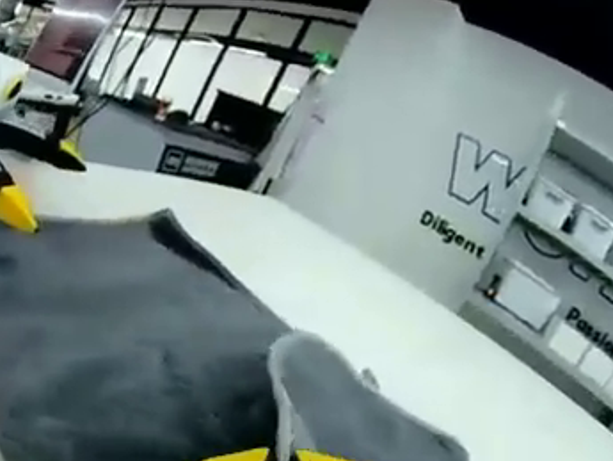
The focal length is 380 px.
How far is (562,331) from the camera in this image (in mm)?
1706

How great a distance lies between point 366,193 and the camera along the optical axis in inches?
111.79

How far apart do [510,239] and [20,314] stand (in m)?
2.71

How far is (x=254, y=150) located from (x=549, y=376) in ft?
9.38

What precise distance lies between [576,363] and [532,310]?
442 millimetres

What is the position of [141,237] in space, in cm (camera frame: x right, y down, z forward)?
(-21.6, 0.6, 45.9)

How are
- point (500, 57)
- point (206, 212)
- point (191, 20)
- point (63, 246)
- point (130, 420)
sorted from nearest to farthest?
1. point (130, 420)
2. point (63, 246)
3. point (206, 212)
4. point (500, 57)
5. point (191, 20)

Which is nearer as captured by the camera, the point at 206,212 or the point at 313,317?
the point at 313,317

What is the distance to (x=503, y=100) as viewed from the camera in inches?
95.47

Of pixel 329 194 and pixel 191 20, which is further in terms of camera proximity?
pixel 191 20

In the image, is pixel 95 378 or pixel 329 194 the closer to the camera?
pixel 95 378

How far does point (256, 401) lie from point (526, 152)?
2731 millimetres

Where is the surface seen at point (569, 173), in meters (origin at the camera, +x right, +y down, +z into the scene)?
(1.858, -0.463, 2.164)

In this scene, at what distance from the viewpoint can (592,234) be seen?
170.5 centimetres

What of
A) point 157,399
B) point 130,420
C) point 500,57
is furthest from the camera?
point 500,57

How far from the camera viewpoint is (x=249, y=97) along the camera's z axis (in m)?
4.12

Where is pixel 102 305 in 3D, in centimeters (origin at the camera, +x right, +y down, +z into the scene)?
(-17.9, 6.2, 29.1)

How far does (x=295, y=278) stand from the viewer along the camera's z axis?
0.61m

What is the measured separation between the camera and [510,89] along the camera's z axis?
2.40 meters

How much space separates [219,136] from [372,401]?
114.57 inches

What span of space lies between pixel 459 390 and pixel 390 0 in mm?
3140

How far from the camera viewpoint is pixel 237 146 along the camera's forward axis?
2808 mm

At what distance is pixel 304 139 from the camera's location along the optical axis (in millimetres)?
2893
